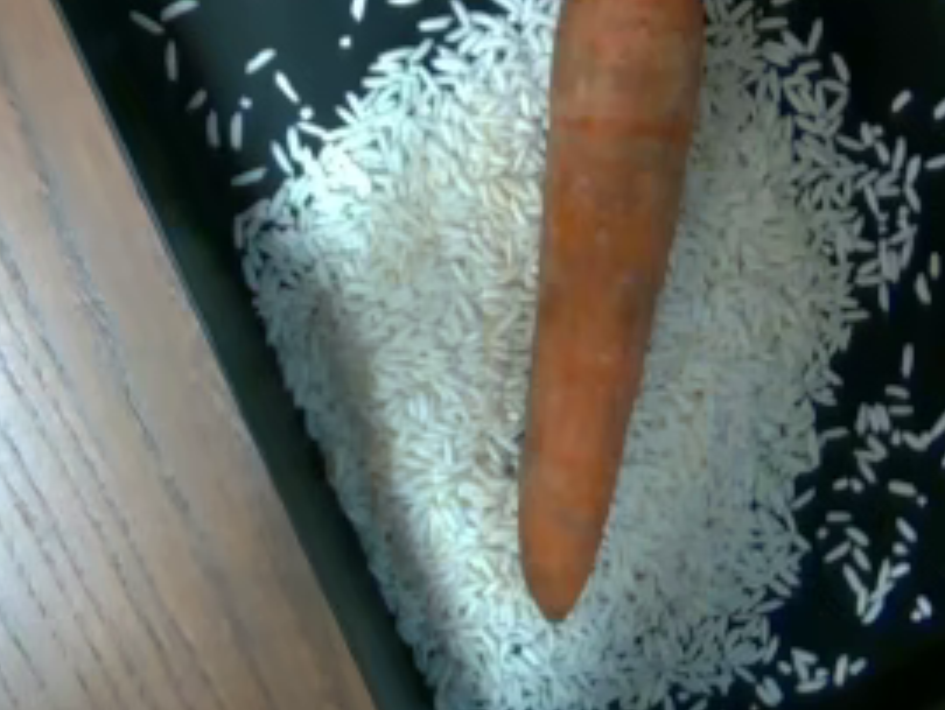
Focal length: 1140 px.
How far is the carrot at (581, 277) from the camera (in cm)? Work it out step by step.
True size ≈ 2.2 cm
Opposite edges: (540, 273), (659, 286)
Apparent size = √((659 − 540)² + (286 − 273)²) = 120 px
Distance = focal length × true size / apparent size = 1140 × 2.2 / 120 = 20.9 cm
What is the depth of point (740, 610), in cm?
24.6
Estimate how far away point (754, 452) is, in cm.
24.1
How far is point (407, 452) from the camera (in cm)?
23.1
